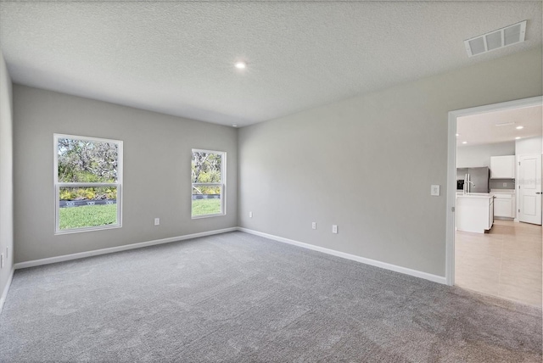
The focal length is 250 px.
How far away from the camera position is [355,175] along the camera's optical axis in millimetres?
3893

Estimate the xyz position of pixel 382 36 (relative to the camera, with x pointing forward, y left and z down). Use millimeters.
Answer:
(2254, -1001, -1316)

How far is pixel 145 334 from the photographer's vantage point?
1980 mm

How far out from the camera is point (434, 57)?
2639mm

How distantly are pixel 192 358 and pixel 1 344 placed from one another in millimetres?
1450

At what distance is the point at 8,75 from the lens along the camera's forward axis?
2.96 metres

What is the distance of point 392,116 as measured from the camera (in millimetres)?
3482

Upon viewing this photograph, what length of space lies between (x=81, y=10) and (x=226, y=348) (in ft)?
9.16

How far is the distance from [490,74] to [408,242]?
2153 mm

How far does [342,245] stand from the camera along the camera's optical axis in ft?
13.3

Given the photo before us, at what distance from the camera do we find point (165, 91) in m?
3.64

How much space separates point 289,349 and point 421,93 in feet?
10.7

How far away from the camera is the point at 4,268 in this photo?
8.75 ft

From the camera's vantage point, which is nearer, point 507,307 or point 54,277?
point 507,307

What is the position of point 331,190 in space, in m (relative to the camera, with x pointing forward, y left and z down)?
(4.22, -1.01, 0.15)

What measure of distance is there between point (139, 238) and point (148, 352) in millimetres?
3204

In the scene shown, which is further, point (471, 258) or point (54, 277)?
point (471, 258)

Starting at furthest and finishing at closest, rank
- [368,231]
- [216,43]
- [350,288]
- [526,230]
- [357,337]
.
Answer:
[526,230], [368,231], [350,288], [216,43], [357,337]

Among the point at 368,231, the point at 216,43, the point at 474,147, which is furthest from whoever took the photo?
the point at 474,147

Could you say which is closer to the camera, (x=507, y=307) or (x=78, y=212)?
(x=507, y=307)

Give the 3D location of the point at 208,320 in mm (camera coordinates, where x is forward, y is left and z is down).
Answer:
(2199, 558, 1224)

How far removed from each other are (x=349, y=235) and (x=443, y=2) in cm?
303

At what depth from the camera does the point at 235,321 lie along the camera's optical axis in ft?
7.18
